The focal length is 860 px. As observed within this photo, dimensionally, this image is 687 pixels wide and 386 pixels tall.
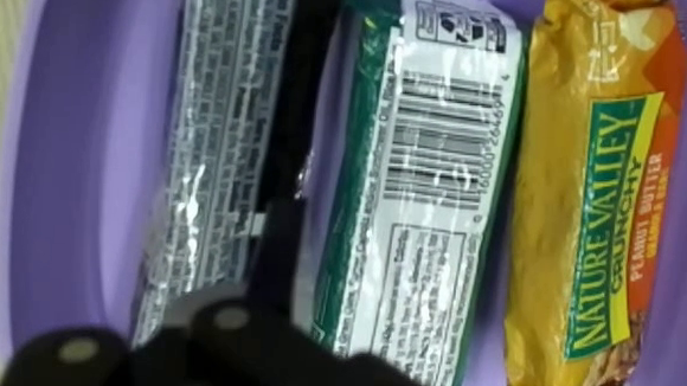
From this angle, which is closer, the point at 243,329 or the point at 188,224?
the point at 243,329

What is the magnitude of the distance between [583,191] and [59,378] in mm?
134

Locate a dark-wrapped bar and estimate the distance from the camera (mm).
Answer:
[244, 92], 201 mm

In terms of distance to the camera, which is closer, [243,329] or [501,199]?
[243,329]

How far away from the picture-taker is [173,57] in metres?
0.202

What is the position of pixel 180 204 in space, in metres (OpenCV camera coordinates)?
(-0.038, 0.002, 0.205)

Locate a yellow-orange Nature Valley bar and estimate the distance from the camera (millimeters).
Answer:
[586,224], 203 millimeters

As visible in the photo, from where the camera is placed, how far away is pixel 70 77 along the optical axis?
20.8cm

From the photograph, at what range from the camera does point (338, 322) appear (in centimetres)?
22.0

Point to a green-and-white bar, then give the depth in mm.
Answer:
[432,175], 207 mm

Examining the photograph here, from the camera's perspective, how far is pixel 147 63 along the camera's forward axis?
0.729ft

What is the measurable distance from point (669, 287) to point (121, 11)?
0.167 meters

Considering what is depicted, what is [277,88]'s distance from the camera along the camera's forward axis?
0.205m

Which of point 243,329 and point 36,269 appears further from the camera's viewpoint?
point 36,269

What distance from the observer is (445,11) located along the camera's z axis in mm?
206

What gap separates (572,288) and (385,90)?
66mm

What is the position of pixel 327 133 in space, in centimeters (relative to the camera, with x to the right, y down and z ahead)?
(-0.4, -1.6, 22.6)

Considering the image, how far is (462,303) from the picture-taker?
0.221 meters

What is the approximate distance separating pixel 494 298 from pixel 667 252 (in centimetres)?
5.1

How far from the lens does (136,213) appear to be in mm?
233
